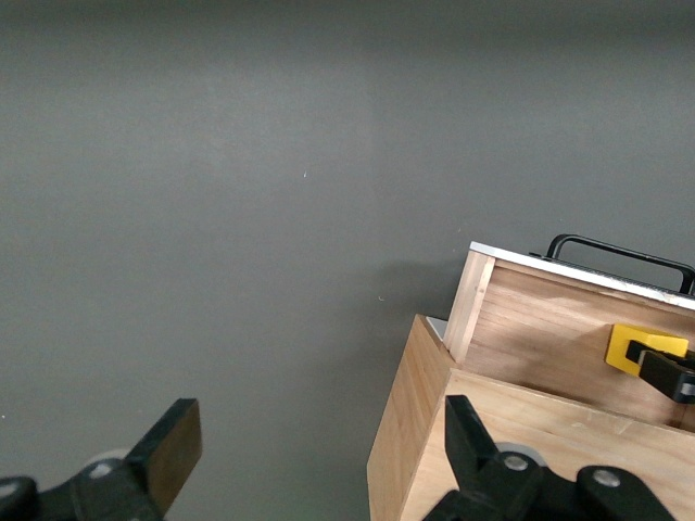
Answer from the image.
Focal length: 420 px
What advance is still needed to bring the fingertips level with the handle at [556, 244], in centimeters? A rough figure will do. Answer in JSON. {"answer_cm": 29}
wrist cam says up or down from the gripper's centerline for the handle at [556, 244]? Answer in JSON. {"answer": "up"}
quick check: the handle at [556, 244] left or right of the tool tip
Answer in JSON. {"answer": "right"}
